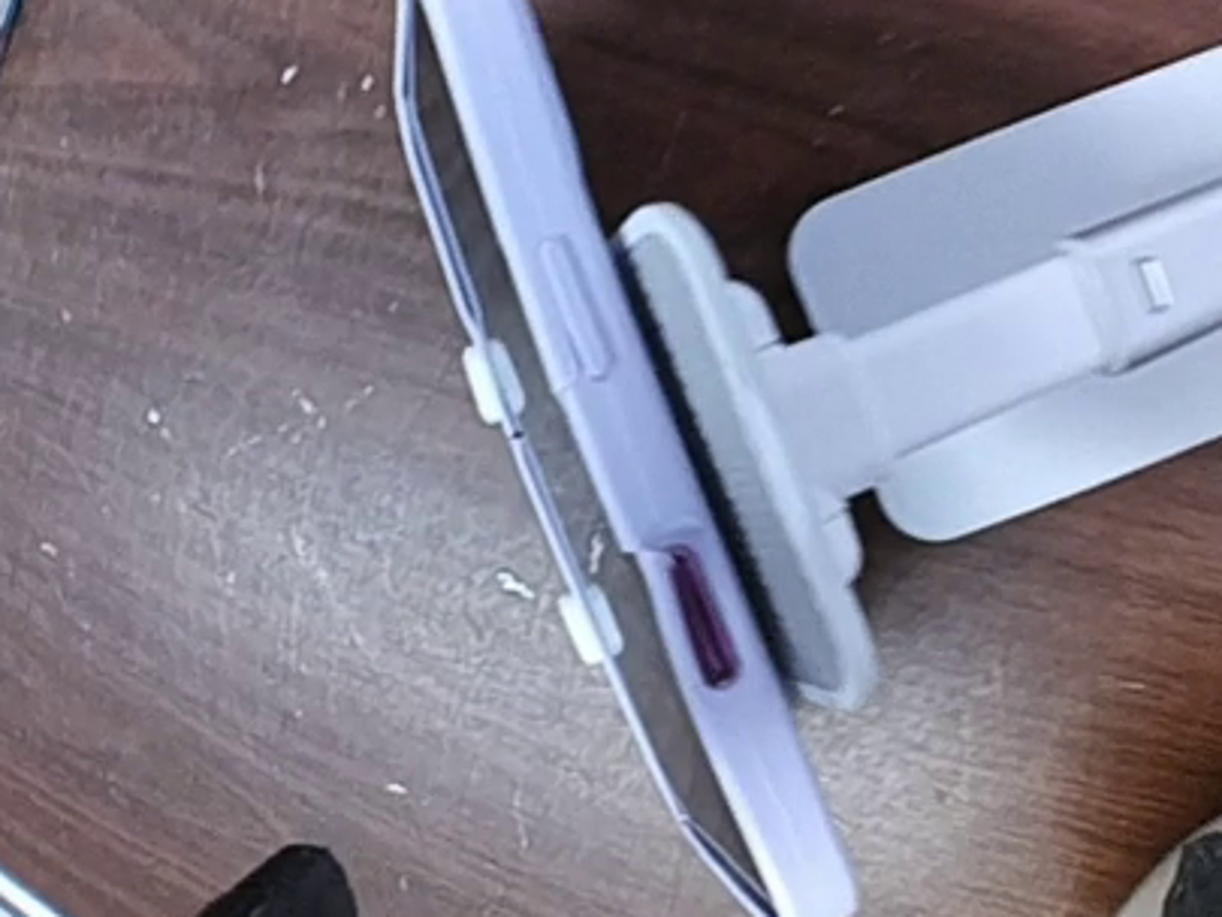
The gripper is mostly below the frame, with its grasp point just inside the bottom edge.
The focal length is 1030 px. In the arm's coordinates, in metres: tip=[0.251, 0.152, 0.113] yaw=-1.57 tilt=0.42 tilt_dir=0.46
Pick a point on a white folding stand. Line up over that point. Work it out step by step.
White folding stand: pixel (1117, 327)
Spot straight below the gripper: (802, 786)
Offset right in the picture ≈ 0.042 m
Offset up in the picture ≈ 0.057 m
Picture right, in the arm's axes = (cos(yaw), sin(yaw)) = (cos(-1.57), sin(-1.57)) = (0.001, -1.000)
Picture up, in the arm's axes = (-sin(yaw), cos(yaw)) = (1.000, 0.001)
Move = offset right × picture right + offset up × picture up = 0.042 × (0.001, -1.000) + 0.057 × (1.000, 0.001) = (0.057, -0.042) m
Goal = tip + move = (0.251, 0.152) + (0.057, -0.042) = (0.308, 0.110) m
Length of the move = √(0.057² + (-0.042)²) = 0.071 m
Lined up to begin with (within 0.02 m)? 0.071 ≥ 0.02, so no
